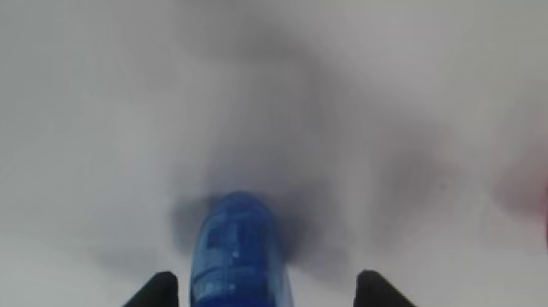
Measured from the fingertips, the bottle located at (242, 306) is 0.036 metres away.
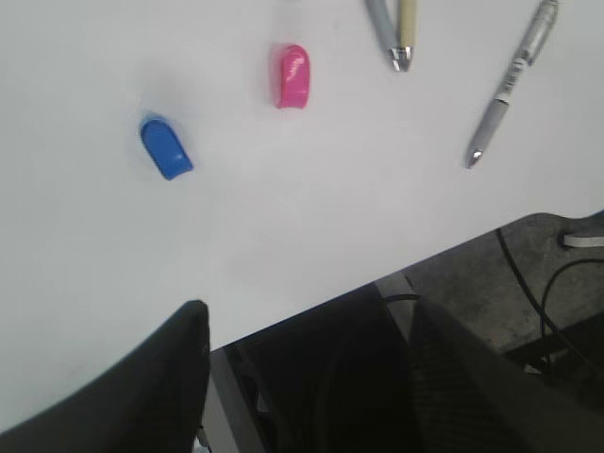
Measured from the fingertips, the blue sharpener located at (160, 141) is 0.181 metres away.
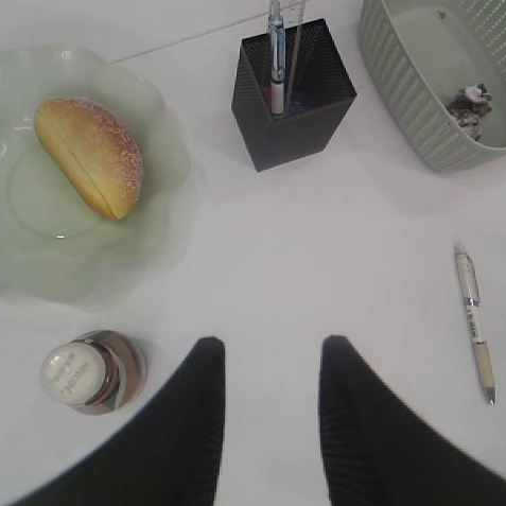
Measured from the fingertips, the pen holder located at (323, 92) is 0.378 metres away.
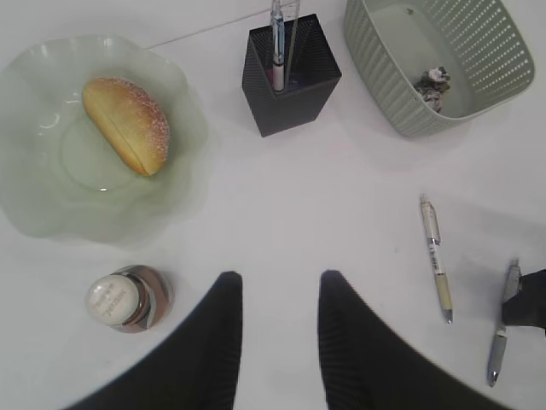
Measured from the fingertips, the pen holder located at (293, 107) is 0.333 metres away.
